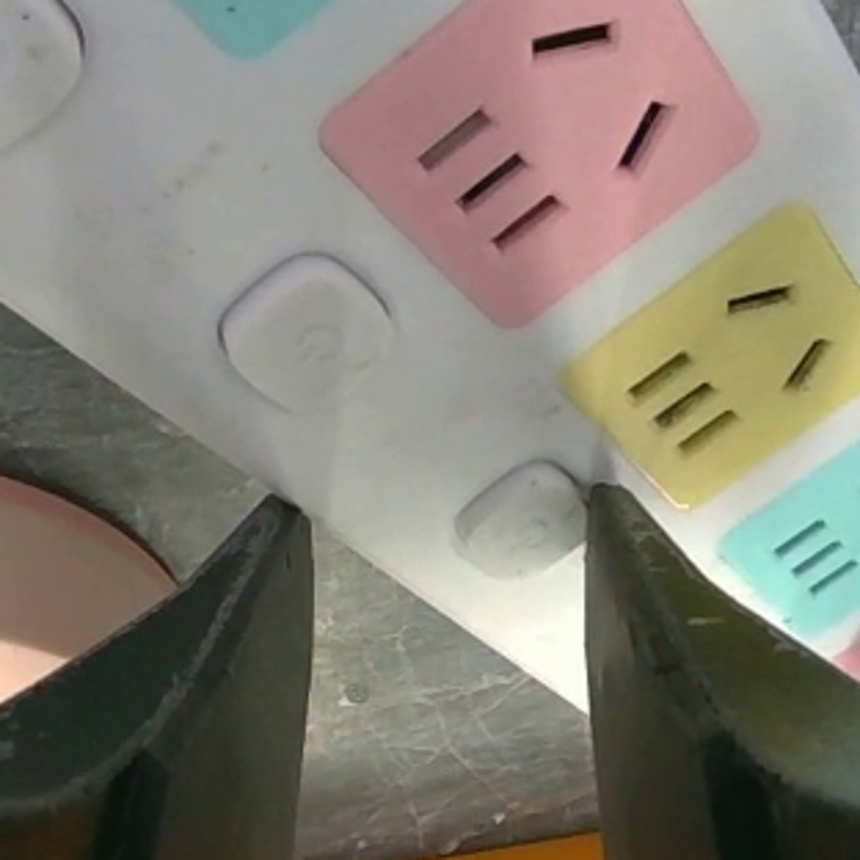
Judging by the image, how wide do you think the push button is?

0.6 in

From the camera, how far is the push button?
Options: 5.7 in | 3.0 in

5.7 in

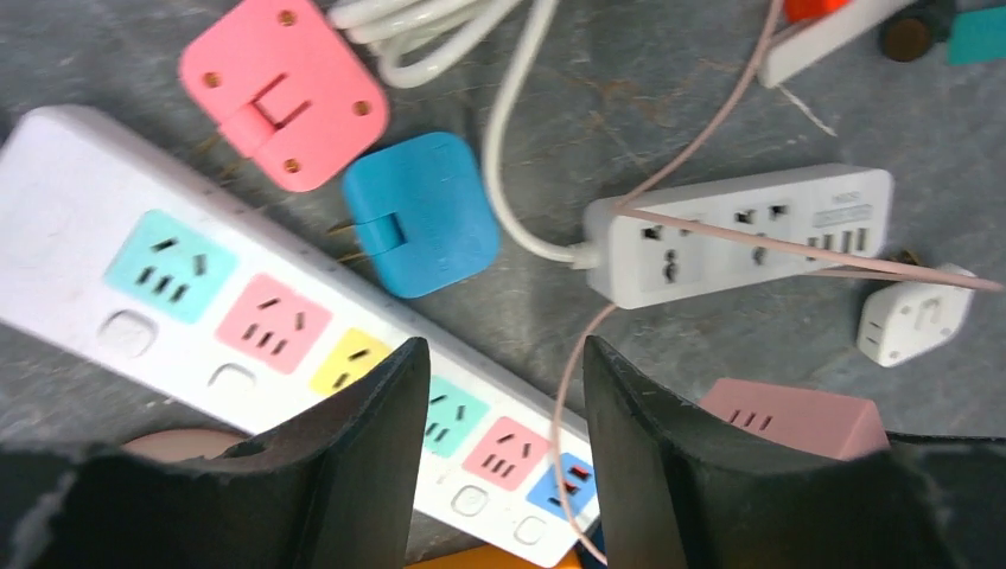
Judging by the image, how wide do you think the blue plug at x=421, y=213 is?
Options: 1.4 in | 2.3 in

2.3 in

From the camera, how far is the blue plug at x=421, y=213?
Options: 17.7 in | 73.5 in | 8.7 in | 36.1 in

8.7 in

